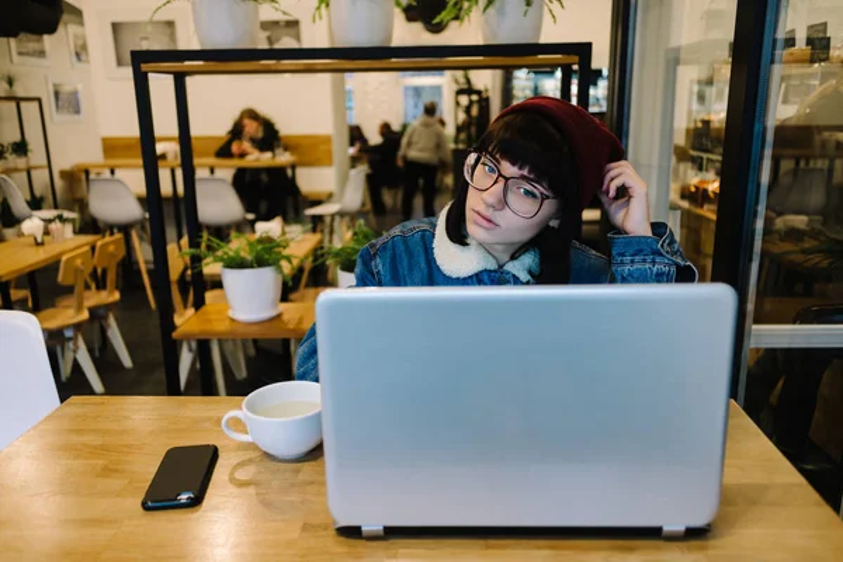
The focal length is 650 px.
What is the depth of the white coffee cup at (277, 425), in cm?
89.6
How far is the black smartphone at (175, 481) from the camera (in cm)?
86.0
